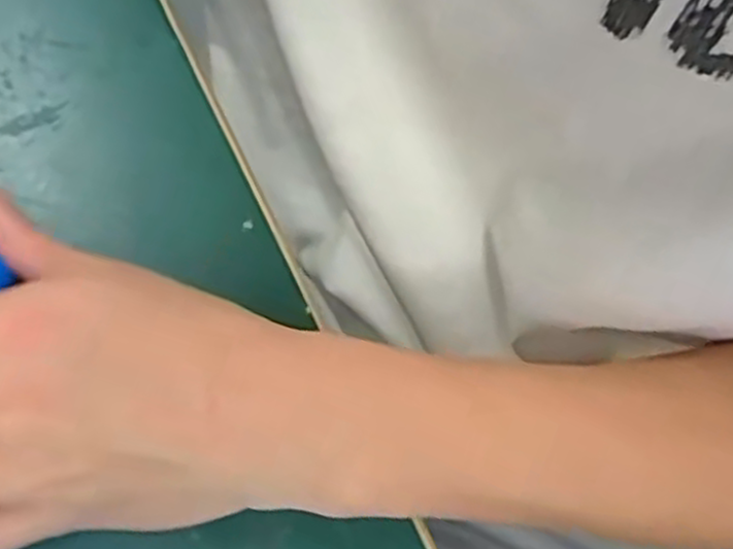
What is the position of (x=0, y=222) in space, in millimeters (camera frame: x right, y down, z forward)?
(-130, -18, 261)

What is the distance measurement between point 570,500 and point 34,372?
16.5 centimetres

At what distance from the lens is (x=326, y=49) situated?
0.933ft

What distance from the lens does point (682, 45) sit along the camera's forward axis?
0.213 meters

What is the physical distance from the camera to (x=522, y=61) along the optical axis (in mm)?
253

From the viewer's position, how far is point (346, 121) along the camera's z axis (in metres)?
0.301

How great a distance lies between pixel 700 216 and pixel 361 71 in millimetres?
122

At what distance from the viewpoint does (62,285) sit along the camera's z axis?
231 millimetres

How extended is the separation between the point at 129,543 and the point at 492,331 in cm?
18.3

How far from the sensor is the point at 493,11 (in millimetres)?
247

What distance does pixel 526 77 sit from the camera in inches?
10.23

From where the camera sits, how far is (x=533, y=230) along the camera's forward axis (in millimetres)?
301

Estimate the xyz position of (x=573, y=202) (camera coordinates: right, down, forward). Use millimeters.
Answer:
(69, -24, 281)

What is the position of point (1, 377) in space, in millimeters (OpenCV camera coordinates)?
(-107, 30, 215)

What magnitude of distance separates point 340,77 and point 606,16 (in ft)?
0.334

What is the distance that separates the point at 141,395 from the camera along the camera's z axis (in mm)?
220
